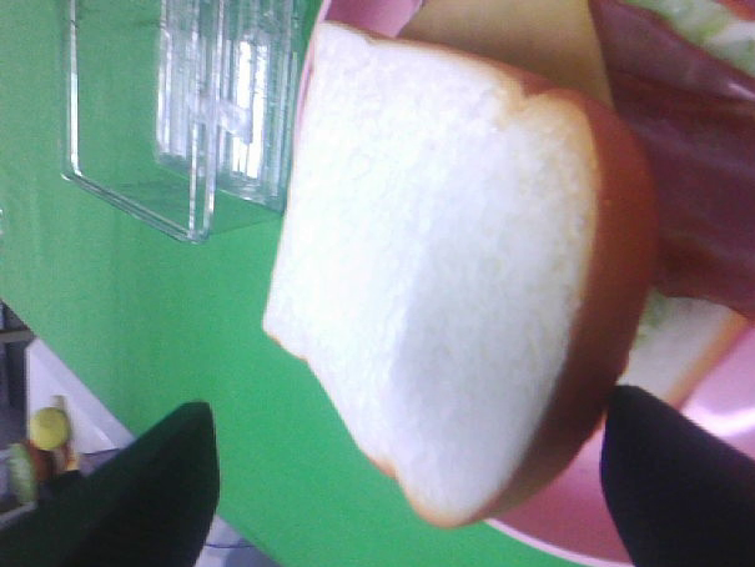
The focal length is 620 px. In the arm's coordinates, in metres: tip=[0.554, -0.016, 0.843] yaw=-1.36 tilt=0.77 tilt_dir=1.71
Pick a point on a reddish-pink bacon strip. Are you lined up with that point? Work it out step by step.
Reddish-pink bacon strip: at (711, 189)
Going straight down, the gripper lands at: (627, 306)
Offset right in the image: about 0.029 m
Offset up in the image: about 0.044 m
Image right, in the arm's axes = (cos(yaw), sin(yaw)) = (cos(-1.36), sin(-1.36)) = (0.209, -0.978)
Image up, in the arm's axes = (-sin(yaw), cos(yaw)) = (0.978, 0.209)
Move = offset right * image right + offset up * image up = 0.029 * (0.209, -0.978) + 0.044 * (0.978, 0.209) = (0.049, -0.019) m
Goal = tip + move = (0.554, -0.016) + (0.049, -0.019) = (0.603, -0.035) m
Distance to move = sqrt(0.049^2 + (-0.019)^2) = 0.053 m
Lined up (within 0.02 m)? 0.053 >= 0.02, so no
